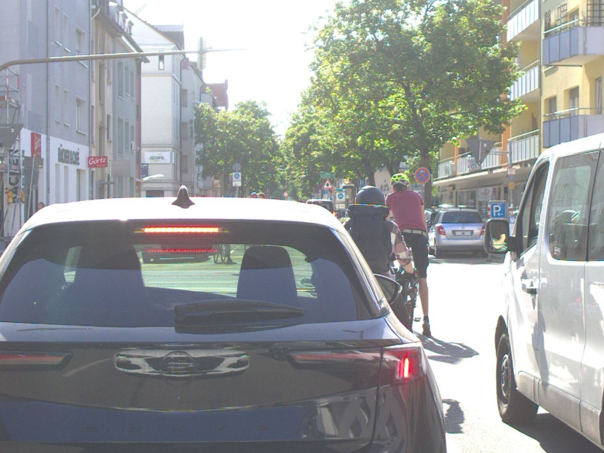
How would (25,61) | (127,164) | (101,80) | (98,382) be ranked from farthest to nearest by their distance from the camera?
(127,164), (101,80), (25,61), (98,382)

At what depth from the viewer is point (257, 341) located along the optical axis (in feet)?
15.2

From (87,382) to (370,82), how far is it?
50.8m

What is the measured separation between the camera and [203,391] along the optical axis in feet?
14.6

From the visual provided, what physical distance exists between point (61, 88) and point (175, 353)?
4813 cm

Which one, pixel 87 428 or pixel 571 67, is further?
pixel 571 67

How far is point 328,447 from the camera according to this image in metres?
4.48

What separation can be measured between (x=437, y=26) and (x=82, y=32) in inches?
536

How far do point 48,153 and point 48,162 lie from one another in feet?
8.90

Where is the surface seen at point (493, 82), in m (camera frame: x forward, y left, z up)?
(55.77, -7.15, 5.33)

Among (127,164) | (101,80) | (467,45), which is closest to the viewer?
(467,45)

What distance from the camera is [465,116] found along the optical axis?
194ft

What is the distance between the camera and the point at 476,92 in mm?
54142

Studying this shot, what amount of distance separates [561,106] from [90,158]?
61.5 ft

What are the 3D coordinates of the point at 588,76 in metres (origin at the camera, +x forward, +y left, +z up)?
(52.56, -10.07, 5.22)

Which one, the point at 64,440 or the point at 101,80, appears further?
the point at 101,80

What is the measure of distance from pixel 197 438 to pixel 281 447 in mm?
264

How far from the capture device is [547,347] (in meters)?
9.17

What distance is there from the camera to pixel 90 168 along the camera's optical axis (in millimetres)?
58856

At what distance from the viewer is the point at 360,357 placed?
4576mm

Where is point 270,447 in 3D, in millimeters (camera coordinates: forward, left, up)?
(4540, 96, -667)

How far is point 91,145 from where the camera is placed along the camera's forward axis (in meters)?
59.7

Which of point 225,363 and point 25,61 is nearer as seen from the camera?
point 225,363
